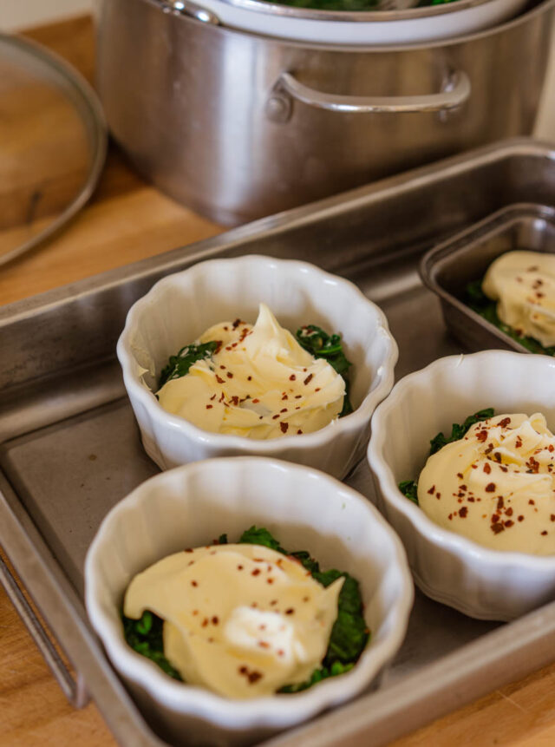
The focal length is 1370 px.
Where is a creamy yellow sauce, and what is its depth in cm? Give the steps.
Location: (237, 617)
Edges: (126, 593), (329, 638)
Apparent size = √((329 − 126)² + (638 − 593)²) = 208 px
True size ≈ 6.9 cm
Distance from the camera = focal length × true size ÷ apparent size = 1370 × 6.9 ÷ 208 = 45.4 cm
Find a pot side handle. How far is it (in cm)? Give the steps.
Location: (365, 103)
Edges: (266, 103), (469, 95)
Apparent size = √((469 − 266)² + (103 − 95)²) = 203 px
True size ≈ 8.8 cm
Distance from the camera = focal length × true size ÷ apparent size = 1370 × 8.8 ÷ 203 = 59.4 cm
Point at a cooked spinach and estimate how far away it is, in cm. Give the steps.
Location: (340, 633)
Edges: (123, 626), (362, 614)
Apparent size = √((362 − 123)² + (626 − 614)²) = 239 px
True size ≈ 8.1 cm
Distance from the camera = focal length × true size ÷ apparent size = 1370 × 8.1 ÷ 239 = 46.4 cm
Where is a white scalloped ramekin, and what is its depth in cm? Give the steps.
Location: (233, 512)
Edges: (88, 611), (402, 548)
Apparent size = √((402 − 88)² + (611 − 548)²) = 320 px
True size ≈ 11.1 cm
Distance from the camera = focal length × true size ÷ apparent size = 1370 × 11.1 ÷ 320 = 47.5 cm
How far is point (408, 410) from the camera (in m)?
0.530
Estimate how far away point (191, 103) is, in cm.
62.4
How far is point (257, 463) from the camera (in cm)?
48.6
